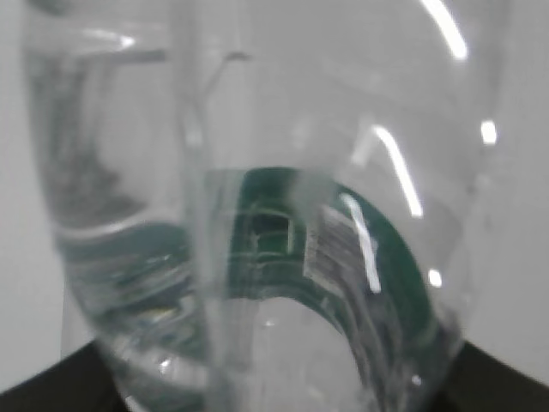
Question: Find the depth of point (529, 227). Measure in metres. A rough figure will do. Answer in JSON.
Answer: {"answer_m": 0.28}

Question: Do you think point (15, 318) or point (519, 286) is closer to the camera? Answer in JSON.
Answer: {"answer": "point (519, 286)"}

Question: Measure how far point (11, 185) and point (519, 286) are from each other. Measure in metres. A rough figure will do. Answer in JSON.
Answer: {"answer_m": 0.38}

